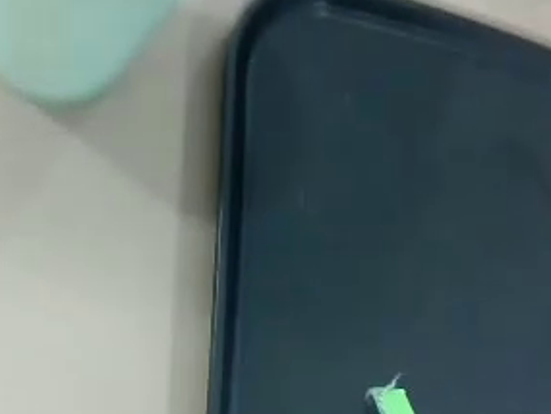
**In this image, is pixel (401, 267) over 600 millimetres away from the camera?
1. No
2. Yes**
1

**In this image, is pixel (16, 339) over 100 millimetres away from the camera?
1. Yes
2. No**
1

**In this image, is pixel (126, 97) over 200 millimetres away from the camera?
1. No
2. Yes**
2

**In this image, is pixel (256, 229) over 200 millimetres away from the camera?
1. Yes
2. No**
1

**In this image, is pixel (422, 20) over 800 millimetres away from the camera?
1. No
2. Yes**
1

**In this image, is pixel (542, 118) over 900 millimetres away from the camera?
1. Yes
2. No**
2

